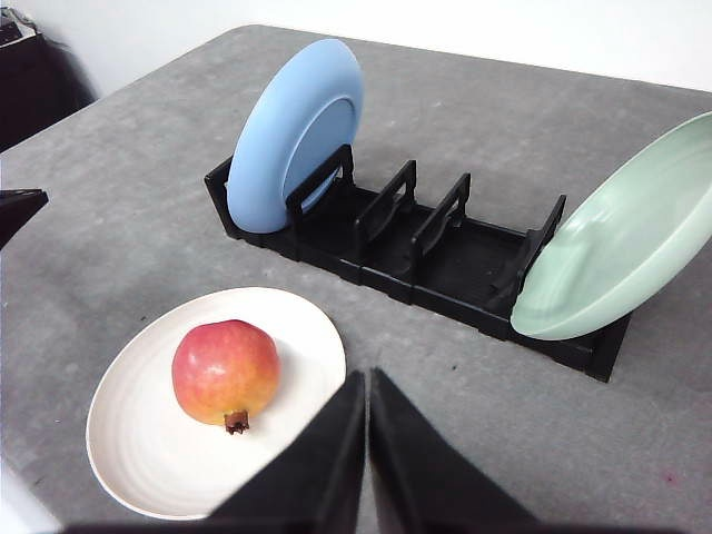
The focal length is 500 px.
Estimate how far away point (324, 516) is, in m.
0.067
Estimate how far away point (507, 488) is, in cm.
33.7
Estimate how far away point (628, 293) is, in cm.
28.6
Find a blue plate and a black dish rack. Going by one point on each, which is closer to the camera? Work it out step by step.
Blue plate: pixel (305, 116), depth ≈ 41.9 cm
Black dish rack: pixel (446, 261), depth ≈ 48.4 cm
Comparison: 41.9 < 48.4
Closer to the camera: blue plate
